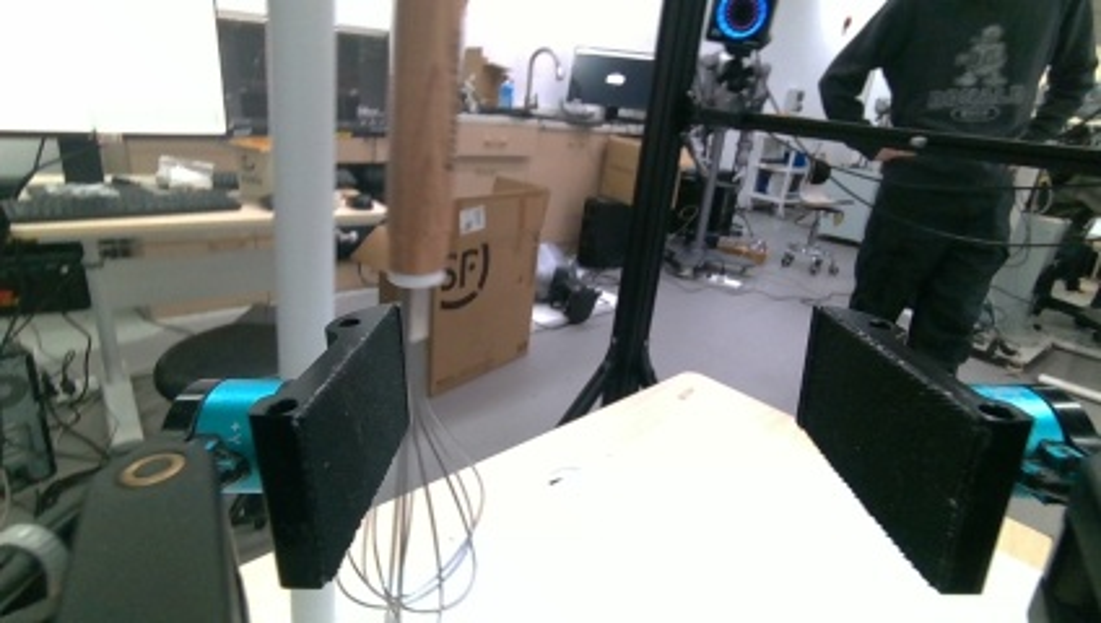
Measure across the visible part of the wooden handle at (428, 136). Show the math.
Physical span ≈ 1.9 cm
Opposite edges: (391, 135), (454, 138)
Apparent span = sqrt((454 - 391)^2 + (138 - 135)^2) = 63 px
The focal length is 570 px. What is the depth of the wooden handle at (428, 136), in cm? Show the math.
Distance = focal length * physical span / apparent span = 570 * 1.9 / 63 = 17.2 cm
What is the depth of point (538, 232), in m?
2.06
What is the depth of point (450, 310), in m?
1.83
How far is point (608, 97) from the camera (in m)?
3.74
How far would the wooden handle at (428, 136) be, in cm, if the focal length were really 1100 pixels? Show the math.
Distance = focal length * physical span / apparent span = 1100 * 1.9 / 63 = 33.2 cm
